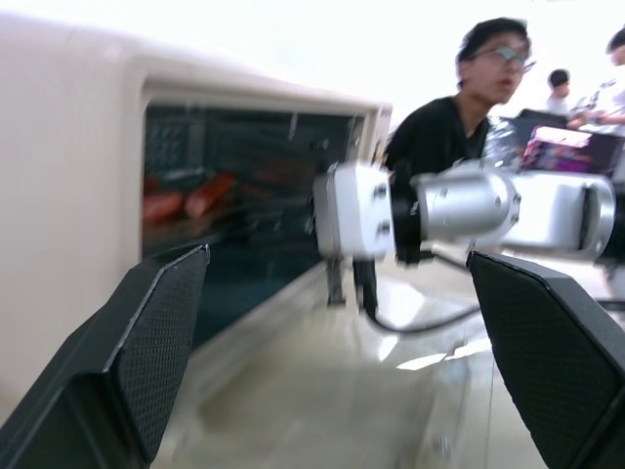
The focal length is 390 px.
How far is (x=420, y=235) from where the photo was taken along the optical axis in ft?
0.811

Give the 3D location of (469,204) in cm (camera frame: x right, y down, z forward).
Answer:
(9.7, -1.9, 23.9)

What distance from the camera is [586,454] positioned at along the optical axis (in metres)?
0.063

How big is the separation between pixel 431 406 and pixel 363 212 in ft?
0.519

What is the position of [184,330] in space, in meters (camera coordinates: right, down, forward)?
(-0.028, 0.021, 0.083)

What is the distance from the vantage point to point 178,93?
147 millimetres

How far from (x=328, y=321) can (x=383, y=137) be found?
0.187m

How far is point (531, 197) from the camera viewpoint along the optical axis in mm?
253

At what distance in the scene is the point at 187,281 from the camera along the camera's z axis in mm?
87

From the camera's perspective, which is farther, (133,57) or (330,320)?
(330,320)

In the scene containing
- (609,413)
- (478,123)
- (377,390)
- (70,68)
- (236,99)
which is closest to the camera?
(609,413)

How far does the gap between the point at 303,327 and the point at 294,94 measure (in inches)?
7.58

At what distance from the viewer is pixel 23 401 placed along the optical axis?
55mm

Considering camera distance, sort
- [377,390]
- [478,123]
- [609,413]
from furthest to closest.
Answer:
[478,123]
[377,390]
[609,413]

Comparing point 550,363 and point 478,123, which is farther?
point 478,123

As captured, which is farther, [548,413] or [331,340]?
[331,340]

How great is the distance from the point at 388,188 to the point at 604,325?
0.165 meters

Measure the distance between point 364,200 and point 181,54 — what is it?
113mm

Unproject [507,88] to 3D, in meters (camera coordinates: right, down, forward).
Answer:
(0.494, -0.375, 0.967)

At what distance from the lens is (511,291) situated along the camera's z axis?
83mm

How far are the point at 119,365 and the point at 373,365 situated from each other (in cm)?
26.9

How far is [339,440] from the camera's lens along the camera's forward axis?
0.779ft

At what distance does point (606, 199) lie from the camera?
0.247 metres
